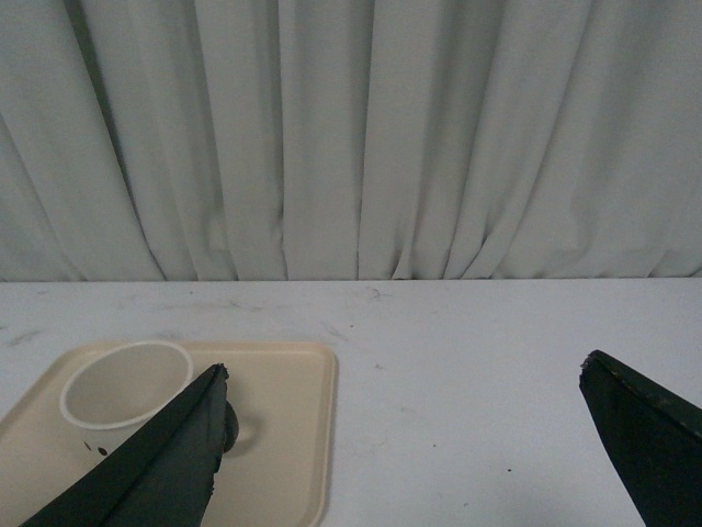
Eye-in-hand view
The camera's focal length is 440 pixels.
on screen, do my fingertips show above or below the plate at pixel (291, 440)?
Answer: The fingertips appear above the plate at pixel (291, 440) in the photo.
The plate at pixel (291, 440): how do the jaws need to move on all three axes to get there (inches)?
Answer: The end effector reaches the plate at pixel (291, 440) with its fingertips after moving 2.5 inches to the left, 10.1 inches down and 7.2 inches forward.
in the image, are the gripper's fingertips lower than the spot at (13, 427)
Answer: No.
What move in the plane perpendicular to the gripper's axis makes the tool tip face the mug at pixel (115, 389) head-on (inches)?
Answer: To face the mug at pixel (115, 389) head-on, the hand should translate 8.5 inches to the left and 8.4 inches down.
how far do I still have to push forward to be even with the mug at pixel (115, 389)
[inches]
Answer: Counting only the direction the gripper points, the mug at pixel (115, 389) is ahead of the jaw tips by 7.9 inches.
